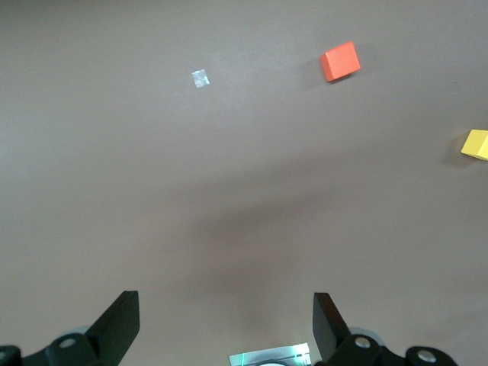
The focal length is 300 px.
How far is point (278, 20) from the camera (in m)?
0.541
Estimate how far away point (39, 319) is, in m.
0.697
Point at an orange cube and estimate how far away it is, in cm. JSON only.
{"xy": [339, 61], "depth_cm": 51.6}
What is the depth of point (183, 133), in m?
0.591
